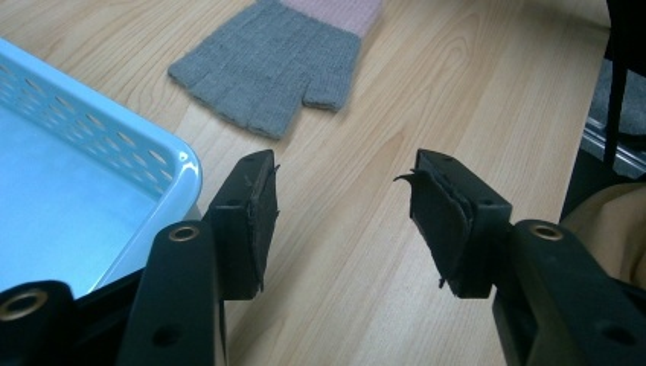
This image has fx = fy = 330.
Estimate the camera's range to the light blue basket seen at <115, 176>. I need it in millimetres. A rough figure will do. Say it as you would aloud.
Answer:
One hundred ninety-one millimetres
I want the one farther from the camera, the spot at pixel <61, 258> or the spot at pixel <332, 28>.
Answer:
The spot at pixel <332, 28>
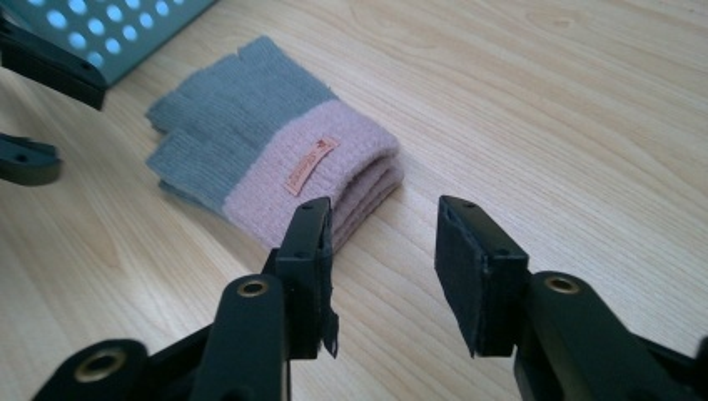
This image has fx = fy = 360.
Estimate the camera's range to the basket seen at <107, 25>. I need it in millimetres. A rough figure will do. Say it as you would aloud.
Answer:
Two hundred forty-one millimetres
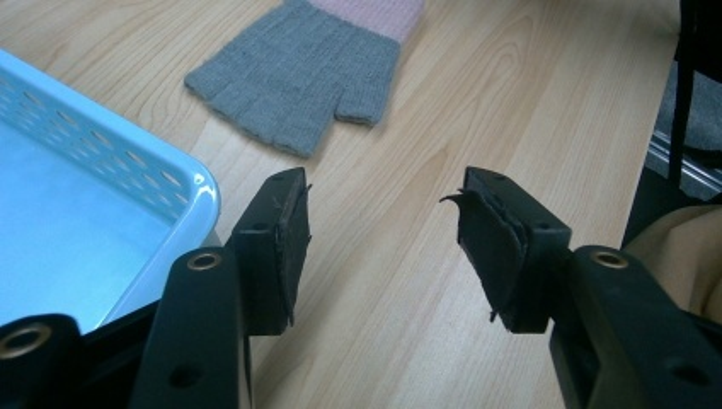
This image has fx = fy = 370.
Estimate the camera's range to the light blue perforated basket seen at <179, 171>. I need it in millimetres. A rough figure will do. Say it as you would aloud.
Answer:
One hundred seventeen millimetres
